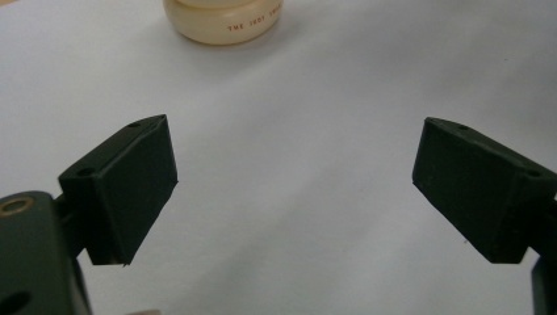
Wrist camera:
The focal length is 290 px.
distance from camera to the cup @ (225, 20), in inches? Leave out the unit. Answer: 9
distance from camera to point (526, 25), in inches? Leave out the unit. Answer: 10
distance from camera to point (150, 297), in inches? Leave out the unit. Answer: 6
distance from camera to point (386, 206), in inches? Leave out the unit. Answer: 6
distance from camera to point (287, 113), in inches? Leave out the unit. Answer: 8
distance from camera to point (124, 33), in inches? Leave out the unit. Answer: 10
What's the camera depth reading for point (497, 125), in inches? Leave out the unit. Answer: 8
